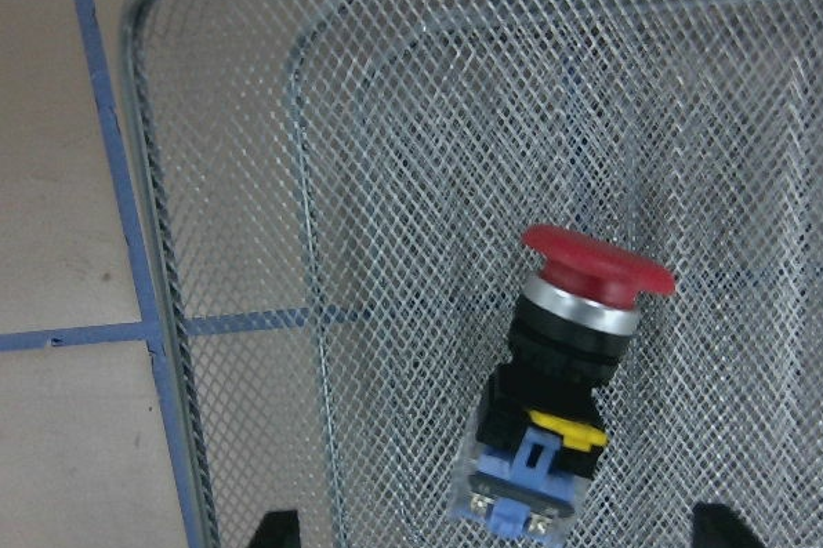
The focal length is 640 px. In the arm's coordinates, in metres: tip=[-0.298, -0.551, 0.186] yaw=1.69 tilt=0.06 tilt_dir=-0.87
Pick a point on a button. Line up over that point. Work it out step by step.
Button: pixel (559, 374)
Where the gripper would land: (490, 465)
Error right in the image ≈ 0.021 m
Error up in the image ≈ 0.026 m
Image right, in the arm's axes = (cos(yaw), sin(yaw)) = (cos(1.69), sin(1.69)) = (-0.119, 0.993)
Image up, in the arm's axes = (-sin(yaw), cos(yaw)) = (-0.993, -0.119)
Move = error right × image right + error up × image up = 0.021 × (-0.119, 0.993) + 0.026 × (-0.993, -0.119) = (-0.028, 0.018) m
Goal = tip + move = (-0.298, -0.551) + (-0.028, 0.018) = (-0.326, -0.533) m
Distance to move = √((-0.028)² + 0.018²) = 0.033 m
Lined up before moving (within 0.02 m)? 0.033 ≥ 0.02, so no
